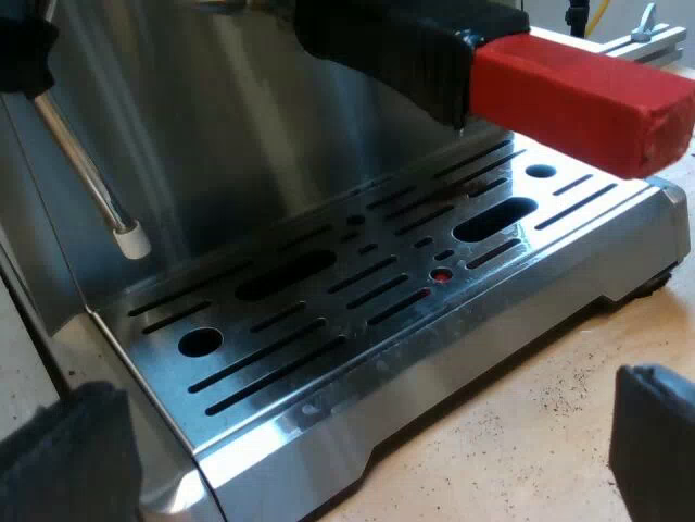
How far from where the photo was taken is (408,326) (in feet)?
0.919

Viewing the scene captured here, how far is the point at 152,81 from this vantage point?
0.924ft

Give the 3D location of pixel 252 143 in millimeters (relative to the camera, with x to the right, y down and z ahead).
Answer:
(-51, -66, 323)

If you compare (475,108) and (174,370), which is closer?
(475,108)

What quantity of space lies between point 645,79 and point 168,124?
8.53 inches

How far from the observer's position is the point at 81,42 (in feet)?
0.852

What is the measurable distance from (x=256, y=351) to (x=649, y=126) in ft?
0.618

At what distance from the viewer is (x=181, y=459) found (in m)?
0.235

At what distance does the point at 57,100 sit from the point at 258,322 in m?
0.120

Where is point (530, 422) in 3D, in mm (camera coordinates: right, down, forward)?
(80, 67, 305)

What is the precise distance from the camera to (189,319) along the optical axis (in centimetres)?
29.4

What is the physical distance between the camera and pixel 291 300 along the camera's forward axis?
0.983 feet

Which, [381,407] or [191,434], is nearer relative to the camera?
[191,434]

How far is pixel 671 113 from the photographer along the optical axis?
0.409 feet

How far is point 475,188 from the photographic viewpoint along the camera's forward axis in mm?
369

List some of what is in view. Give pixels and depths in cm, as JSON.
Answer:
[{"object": "slotted steel drip tray", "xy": [358, 283], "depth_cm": 30.7}, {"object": "wooden table", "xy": [521, 435], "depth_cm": 29.9}]

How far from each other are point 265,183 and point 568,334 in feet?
0.582

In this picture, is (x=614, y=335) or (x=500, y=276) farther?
(x=614, y=335)
